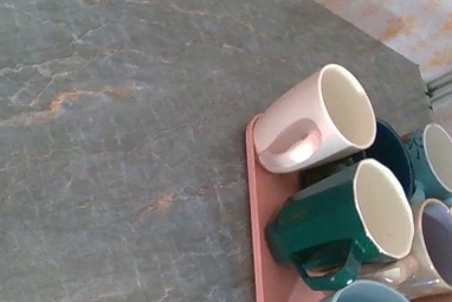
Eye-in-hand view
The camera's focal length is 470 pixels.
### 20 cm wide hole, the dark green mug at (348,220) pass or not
Yes

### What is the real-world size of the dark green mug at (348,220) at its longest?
Around 12.5 cm long.

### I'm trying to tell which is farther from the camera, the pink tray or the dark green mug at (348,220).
My answer is the pink tray.

